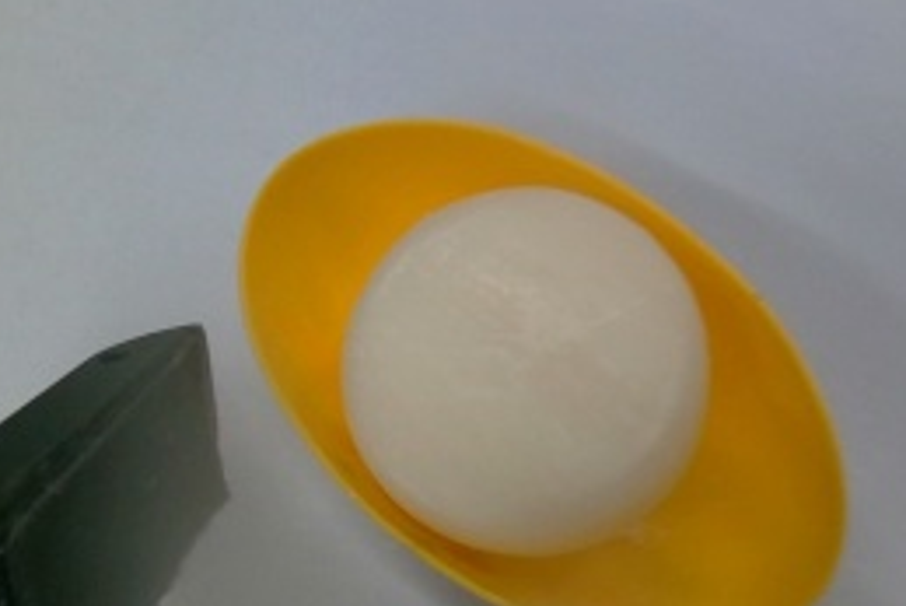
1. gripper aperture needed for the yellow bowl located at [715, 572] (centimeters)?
7.6 cm
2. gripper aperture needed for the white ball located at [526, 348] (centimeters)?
6.3 cm
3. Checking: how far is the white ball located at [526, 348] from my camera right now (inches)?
5.1 in
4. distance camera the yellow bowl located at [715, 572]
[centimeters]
13.4 cm
